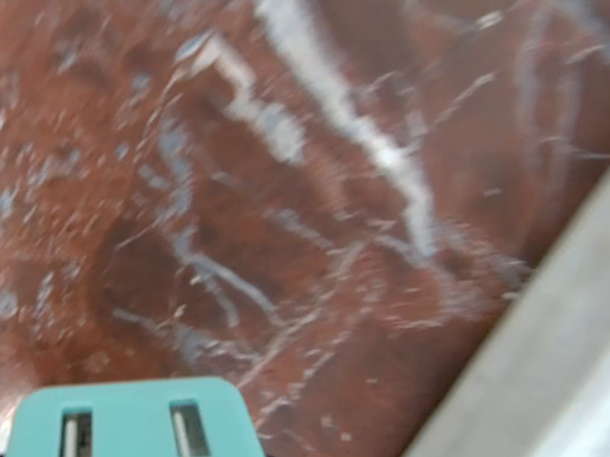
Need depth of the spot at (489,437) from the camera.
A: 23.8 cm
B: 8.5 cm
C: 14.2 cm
C
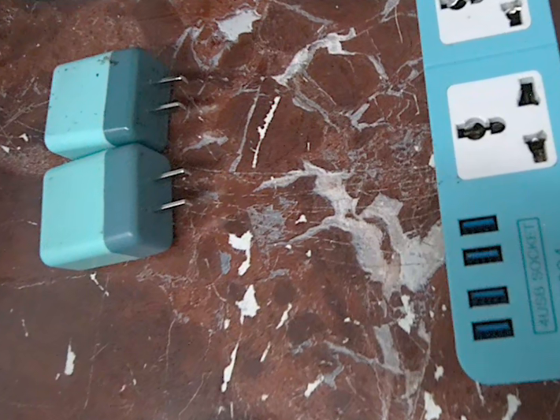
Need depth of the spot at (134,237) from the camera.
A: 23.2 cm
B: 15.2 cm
A
